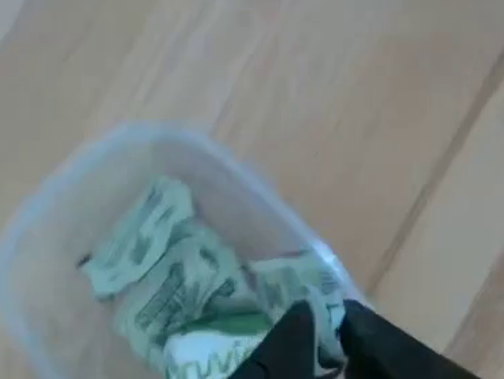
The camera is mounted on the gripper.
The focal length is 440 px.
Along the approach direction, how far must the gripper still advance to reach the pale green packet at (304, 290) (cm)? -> 3.3cm
